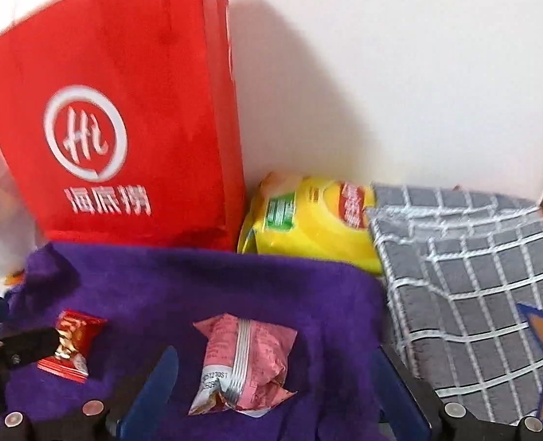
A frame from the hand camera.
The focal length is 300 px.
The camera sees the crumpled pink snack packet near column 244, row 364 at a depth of 16.8 cm.
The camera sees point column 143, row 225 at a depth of 25.4 cm.
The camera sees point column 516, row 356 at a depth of 18.2 cm.
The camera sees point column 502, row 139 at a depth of 29.2 cm.
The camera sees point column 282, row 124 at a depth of 31.3 cm.
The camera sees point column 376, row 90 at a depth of 28.0 cm.
